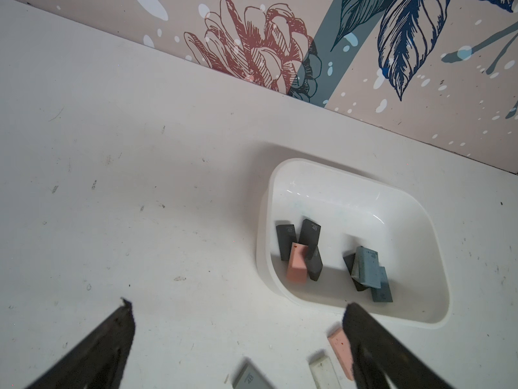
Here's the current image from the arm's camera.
1. In a straight line, how far is the black eraser at 286,230 from the fingertips in centimeters? Digits only.
21.4
